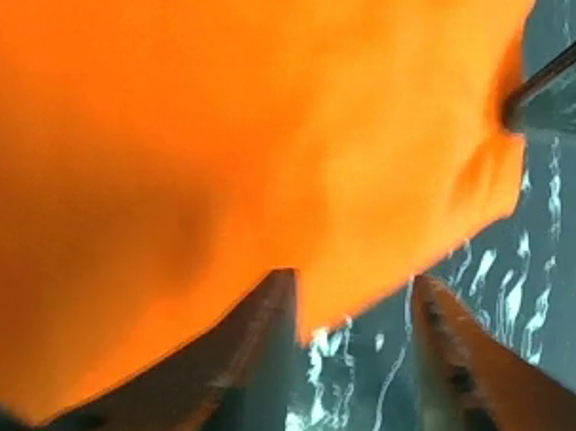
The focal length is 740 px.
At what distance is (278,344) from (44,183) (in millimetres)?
44

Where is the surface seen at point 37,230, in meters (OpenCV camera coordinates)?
(-0.039, 0.002, 0.120)

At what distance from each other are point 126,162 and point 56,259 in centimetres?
2.0

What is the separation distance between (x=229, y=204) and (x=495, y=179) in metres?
0.150

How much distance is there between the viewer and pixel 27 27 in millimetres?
115

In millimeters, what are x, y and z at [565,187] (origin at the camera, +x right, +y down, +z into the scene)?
(148, -15, 382)

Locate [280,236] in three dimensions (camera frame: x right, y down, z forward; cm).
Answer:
(-0.1, 0.4, 16.0)

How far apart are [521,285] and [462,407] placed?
300 millimetres

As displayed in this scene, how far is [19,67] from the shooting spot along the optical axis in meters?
0.114

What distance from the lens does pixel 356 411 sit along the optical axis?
0.877 feet

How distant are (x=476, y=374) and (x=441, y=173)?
128 millimetres

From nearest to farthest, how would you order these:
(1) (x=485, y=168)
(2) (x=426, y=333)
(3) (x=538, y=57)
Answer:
(2) (x=426, y=333), (1) (x=485, y=168), (3) (x=538, y=57)

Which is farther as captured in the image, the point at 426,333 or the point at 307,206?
the point at 307,206

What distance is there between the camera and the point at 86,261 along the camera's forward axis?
12.6cm

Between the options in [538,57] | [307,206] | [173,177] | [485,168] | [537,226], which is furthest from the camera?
[537,226]

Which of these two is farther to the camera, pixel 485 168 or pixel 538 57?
pixel 538 57

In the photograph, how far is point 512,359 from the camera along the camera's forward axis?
0.095 metres

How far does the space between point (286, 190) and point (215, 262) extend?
0.078 feet

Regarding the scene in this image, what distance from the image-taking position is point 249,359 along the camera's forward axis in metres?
0.097

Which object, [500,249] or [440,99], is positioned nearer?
[440,99]

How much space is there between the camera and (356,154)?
6.89 inches

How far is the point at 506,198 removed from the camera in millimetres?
283

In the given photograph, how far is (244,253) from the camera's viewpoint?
15.2 cm
